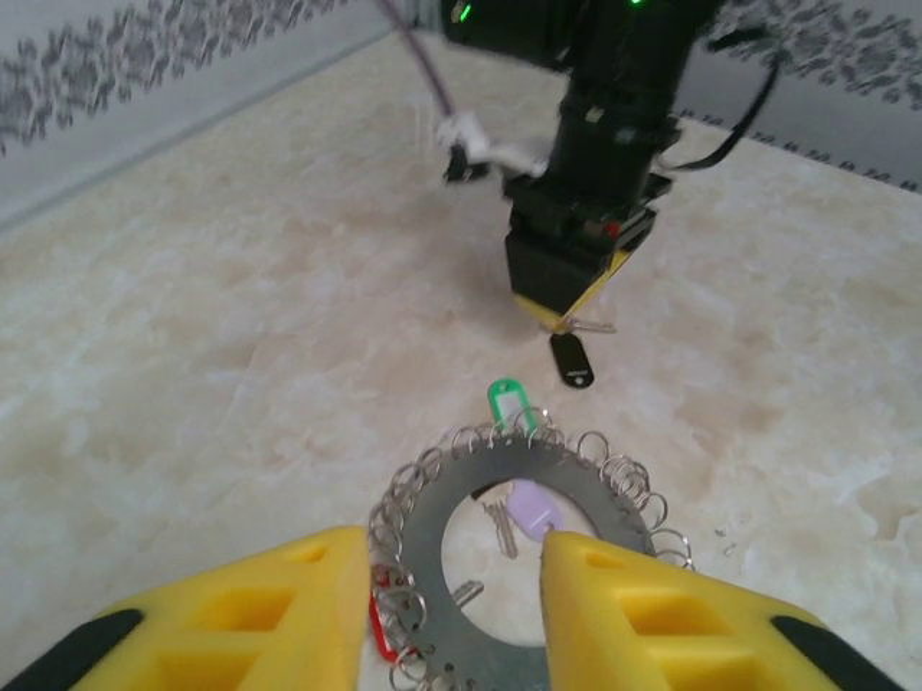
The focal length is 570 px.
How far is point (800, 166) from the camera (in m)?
0.54
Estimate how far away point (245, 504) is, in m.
0.31
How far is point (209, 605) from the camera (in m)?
0.07
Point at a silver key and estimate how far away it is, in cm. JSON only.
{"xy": [494, 497], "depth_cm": 31.9}
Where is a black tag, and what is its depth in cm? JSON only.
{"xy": [574, 367], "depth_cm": 37.3}
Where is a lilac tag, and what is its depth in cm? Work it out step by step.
Pixel: (533, 510)
Edge pixels: (514, 521), (549, 495)
Size in the image = √((549 - 514)² + (521 - 495)²) = 44 px
True size ≈ 2.5 cm
Depth = focal length × true size / size in the image = 570 × 2.5 / 44 = 32.4 cm
